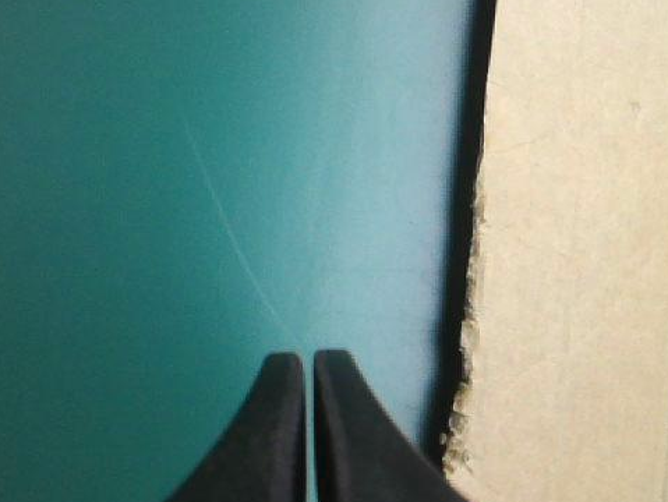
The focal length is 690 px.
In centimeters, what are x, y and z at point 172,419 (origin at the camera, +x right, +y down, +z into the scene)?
(-6.2, 6.4, 26.3)

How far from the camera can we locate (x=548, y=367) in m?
0.266

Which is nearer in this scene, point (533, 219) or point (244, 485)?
point (244, 485)

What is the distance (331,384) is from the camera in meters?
0.102

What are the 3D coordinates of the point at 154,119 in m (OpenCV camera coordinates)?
(-0.071, -0.052, 0.269)

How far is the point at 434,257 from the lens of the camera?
27.8 cm

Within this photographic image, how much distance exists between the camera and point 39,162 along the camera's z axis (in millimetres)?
261

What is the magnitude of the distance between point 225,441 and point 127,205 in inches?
7.61

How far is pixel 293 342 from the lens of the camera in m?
0.271

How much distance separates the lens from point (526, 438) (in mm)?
265

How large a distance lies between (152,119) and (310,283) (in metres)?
0.091

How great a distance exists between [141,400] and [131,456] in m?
0.021

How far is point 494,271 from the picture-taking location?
26.9 centimetres

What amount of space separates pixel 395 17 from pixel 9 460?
22.8cm

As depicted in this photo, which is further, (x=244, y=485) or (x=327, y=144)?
(x=327, y=144)

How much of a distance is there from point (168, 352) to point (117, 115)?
0.095 metres

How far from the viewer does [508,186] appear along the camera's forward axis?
0.902 feet

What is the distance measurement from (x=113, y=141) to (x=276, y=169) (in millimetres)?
65

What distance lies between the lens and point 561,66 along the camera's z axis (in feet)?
0.950

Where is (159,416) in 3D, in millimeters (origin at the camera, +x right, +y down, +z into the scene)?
(-66, 63, 262)

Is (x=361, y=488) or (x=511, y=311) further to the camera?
(x=511, y=311)
